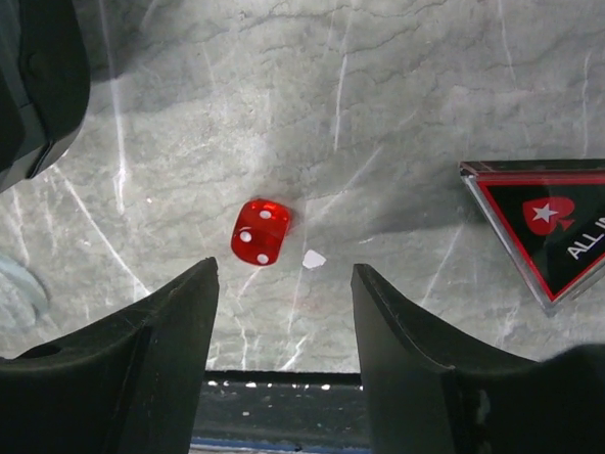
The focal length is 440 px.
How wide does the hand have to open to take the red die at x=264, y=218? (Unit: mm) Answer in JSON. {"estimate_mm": 17}
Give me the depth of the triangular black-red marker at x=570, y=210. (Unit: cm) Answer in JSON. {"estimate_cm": 13.6}
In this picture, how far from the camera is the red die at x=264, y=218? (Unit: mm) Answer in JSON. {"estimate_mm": 158}
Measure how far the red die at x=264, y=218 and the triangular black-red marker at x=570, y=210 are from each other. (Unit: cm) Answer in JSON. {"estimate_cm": 9.9}
